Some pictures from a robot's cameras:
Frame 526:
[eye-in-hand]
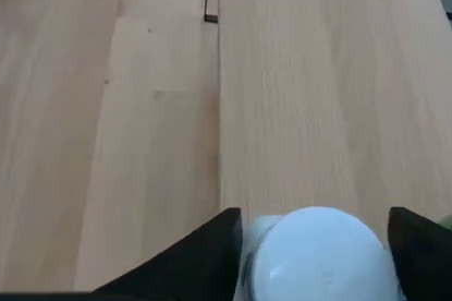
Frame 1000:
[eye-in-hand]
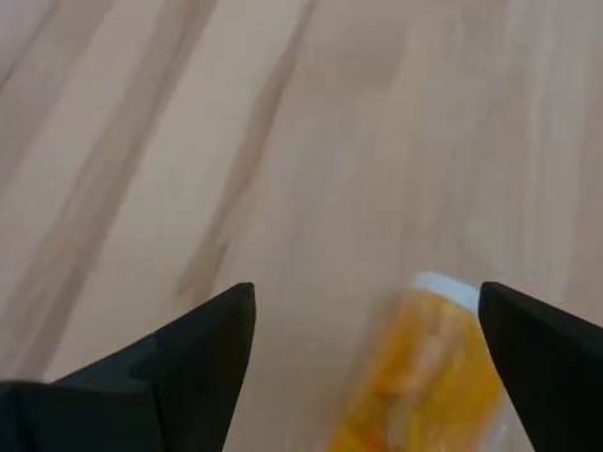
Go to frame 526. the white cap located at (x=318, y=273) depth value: 0.088 m.
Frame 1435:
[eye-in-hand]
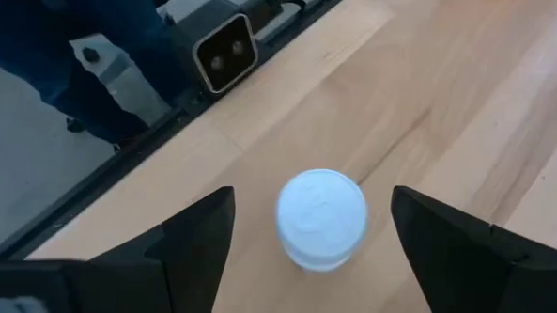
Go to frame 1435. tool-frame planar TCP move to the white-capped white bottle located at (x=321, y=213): 0.003 m to the right and 0.005 m down.
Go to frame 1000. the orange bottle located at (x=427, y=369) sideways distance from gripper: 0.028 m to the right.
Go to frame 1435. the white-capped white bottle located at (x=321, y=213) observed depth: 0.108 m.
